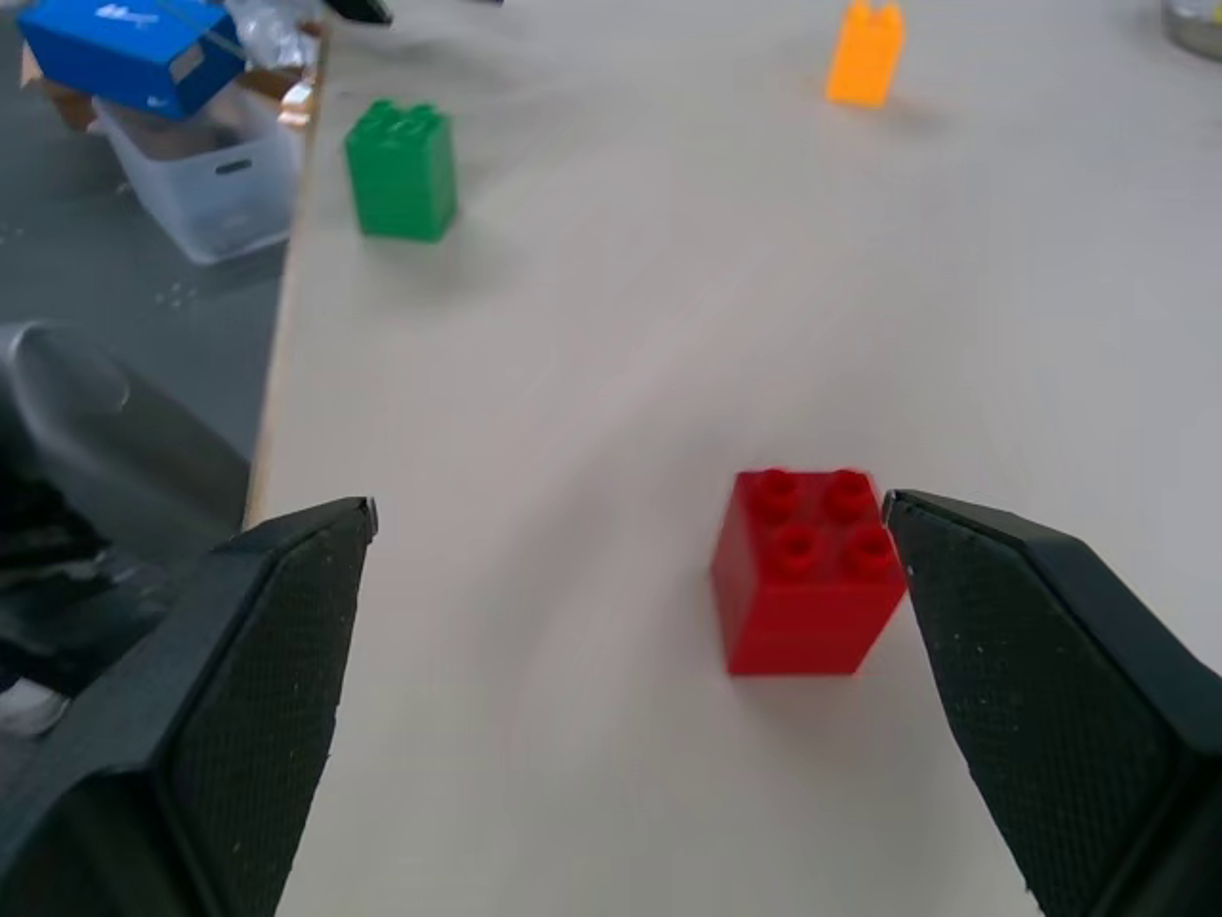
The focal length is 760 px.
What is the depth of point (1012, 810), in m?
0.074
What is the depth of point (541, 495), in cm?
21.0
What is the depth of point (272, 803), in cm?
6.8
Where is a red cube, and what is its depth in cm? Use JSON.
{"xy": [808, 577], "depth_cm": 15.2}
